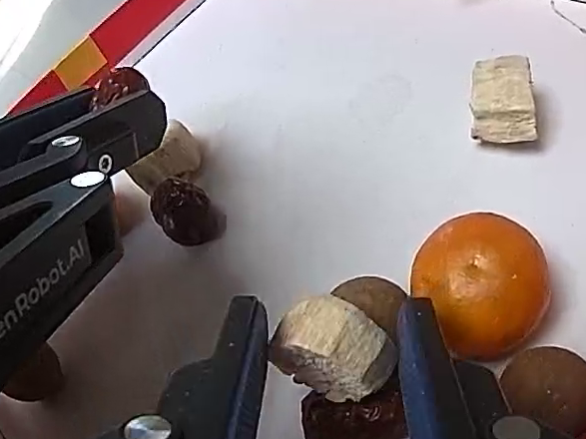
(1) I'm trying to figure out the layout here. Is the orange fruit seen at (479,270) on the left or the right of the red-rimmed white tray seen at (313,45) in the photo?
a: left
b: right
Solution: b: right
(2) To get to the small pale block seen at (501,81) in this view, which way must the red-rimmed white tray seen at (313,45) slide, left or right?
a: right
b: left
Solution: a: right
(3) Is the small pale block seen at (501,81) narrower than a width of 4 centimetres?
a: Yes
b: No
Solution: a: Yes
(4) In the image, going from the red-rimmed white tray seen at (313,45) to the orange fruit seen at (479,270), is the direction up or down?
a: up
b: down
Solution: b: down
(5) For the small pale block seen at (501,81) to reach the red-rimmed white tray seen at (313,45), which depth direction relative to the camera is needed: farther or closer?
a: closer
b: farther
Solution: b: farther
